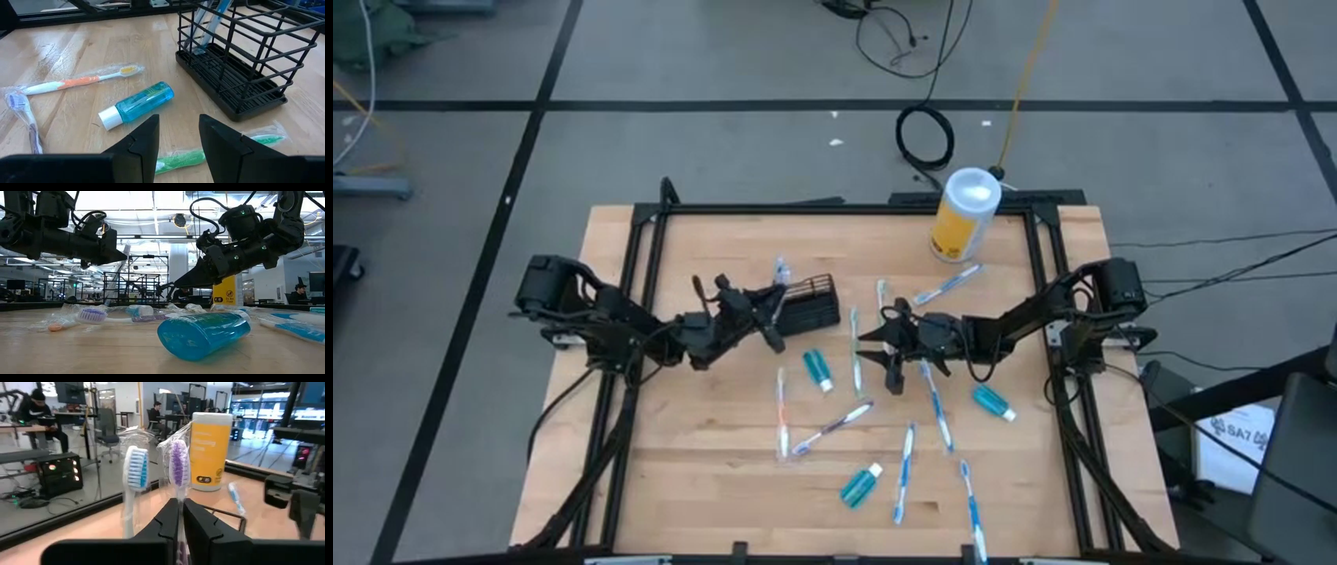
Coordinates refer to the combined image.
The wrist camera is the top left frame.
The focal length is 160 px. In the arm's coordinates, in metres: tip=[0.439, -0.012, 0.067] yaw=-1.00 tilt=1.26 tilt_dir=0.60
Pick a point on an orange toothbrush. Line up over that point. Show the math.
Orange toothbrush: pixel (80, 81)
Going straight down, the gripper lands at: (180, 166)
Error right in the picture ≈ -0.142 m
Error up in the picture ≈ 0.131 m
Picture right, in the arm's axes = (cos(yaw), sin(yaw)) = (cos(-1.00), sin(-1.00)) = (0.540, -0.841)
Picture up, in the arm's axes = (-sin(yaw), cos(yaw)) = (0.841, 0.540)
Move = error right × picture right + error up × picture up = -0.142 × (0.540, -0.841) + 0.131 × (0.841, 0.540) = (0.033, 0.190) m
New position = tip + move = (0.439, -0.012) + (0.033, 0.190) = (0.472, 0.178) m
Length of the move = √(0.033² + 0.190²) = 0.193 m
Lined up already (within 0.02 m)? 0.193 ≥ 0.02, so no
